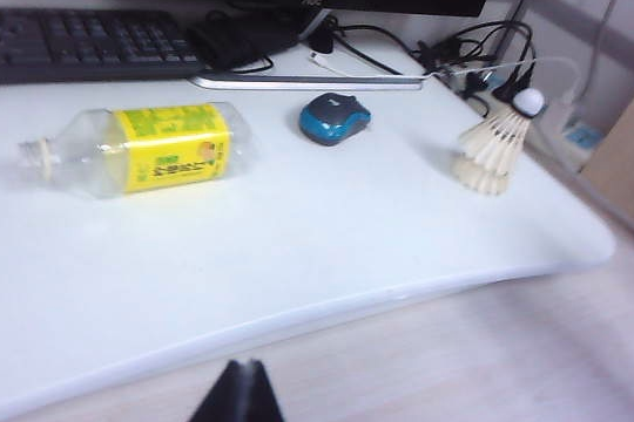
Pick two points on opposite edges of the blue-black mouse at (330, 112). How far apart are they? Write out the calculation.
Real size ≈ 5.4 cm
Edge pixels: (321, 95), (345, 138)
Size in pixels = √((345 − 321)² + (138 − 95)²) = 49 px
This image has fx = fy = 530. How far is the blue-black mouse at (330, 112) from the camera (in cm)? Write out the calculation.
Distance from the camera = focal length × real size / size in pixels = 530 × 5.4 / 49 = 58.4 cm
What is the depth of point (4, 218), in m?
0.379
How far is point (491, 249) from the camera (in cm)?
49.4
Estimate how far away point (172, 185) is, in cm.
45.0
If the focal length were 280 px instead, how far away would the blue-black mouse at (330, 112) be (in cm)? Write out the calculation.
Distance from the camera = focal length × real size / size in pixels = 280 × 5.4 / 49 = 30.9 cm
